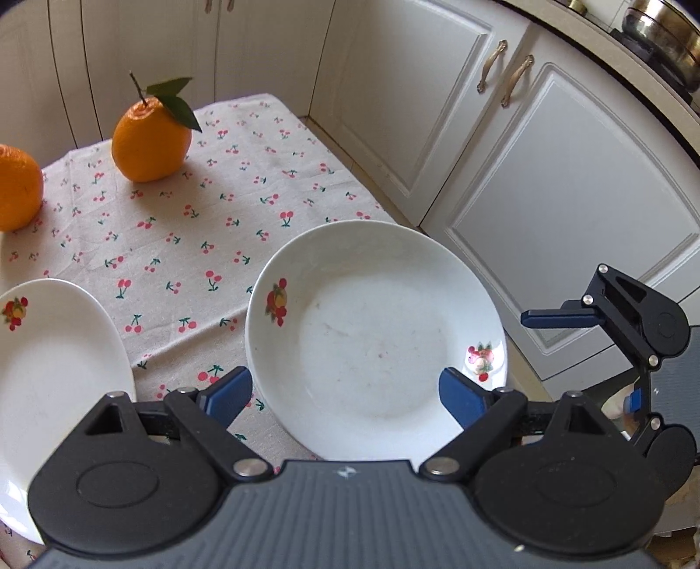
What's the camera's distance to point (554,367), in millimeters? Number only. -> 739
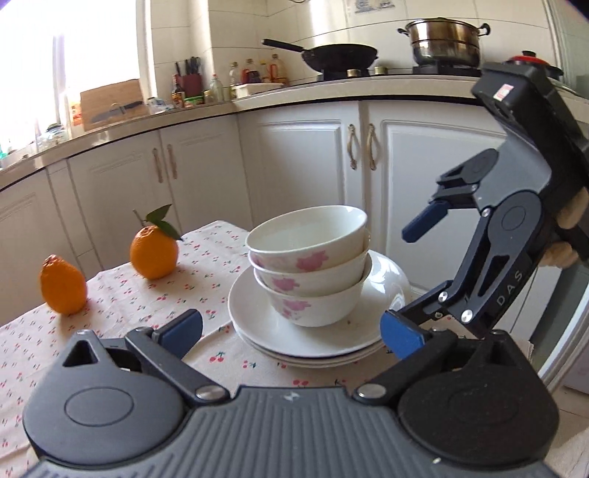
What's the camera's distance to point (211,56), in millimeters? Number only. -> 1164
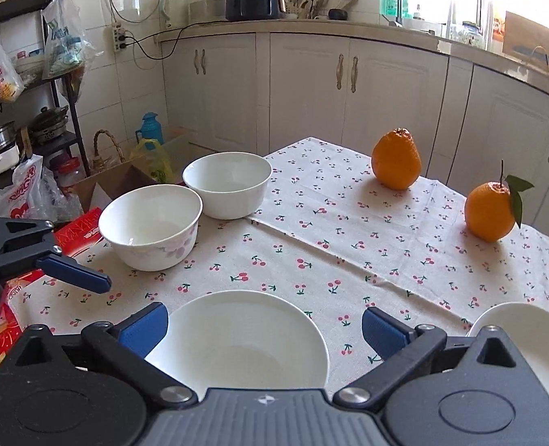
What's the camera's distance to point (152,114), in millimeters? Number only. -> 1572
